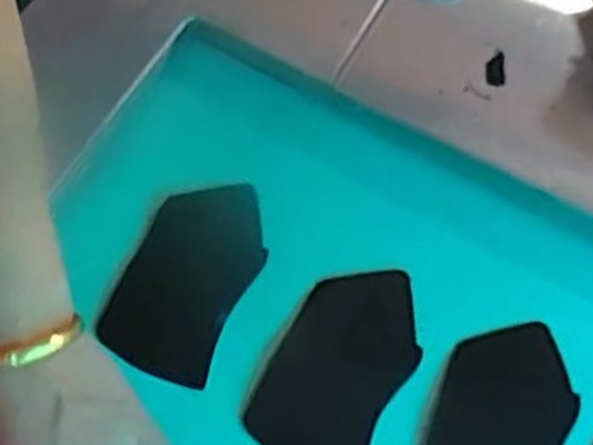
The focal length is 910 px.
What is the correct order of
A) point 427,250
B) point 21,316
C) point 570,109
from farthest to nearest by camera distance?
point 570,109
point 427,250
point 21,316

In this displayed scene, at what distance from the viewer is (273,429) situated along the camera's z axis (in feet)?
1.705

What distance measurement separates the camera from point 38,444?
0.401 meters

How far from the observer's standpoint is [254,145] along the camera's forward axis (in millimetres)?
594

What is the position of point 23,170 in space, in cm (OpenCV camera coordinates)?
(-11.6, -2.2, 38.0)

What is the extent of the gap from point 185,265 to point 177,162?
0.070 meters

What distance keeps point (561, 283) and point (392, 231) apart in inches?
4.21

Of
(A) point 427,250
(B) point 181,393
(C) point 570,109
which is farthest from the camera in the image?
(C) point 570,109

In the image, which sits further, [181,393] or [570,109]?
[570,109]

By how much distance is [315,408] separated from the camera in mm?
524

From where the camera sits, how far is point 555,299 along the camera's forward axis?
0.570 m

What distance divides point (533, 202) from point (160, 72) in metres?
0.257

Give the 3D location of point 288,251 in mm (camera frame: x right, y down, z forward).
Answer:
(-5, 18, 569)

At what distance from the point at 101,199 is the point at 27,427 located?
201mm

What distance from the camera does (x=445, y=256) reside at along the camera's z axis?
0.577m

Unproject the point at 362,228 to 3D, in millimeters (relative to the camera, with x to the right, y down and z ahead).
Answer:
(41, 3, 579)

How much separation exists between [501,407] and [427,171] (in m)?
0.152

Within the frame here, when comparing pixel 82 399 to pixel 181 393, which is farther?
pixel 181 393

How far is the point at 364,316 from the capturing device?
54.8cm

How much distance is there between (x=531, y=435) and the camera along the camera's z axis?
53.3 centimetres

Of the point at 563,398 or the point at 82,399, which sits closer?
the point at 82,399

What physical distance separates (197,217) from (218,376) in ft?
0.334

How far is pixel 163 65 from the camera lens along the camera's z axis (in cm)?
59.9
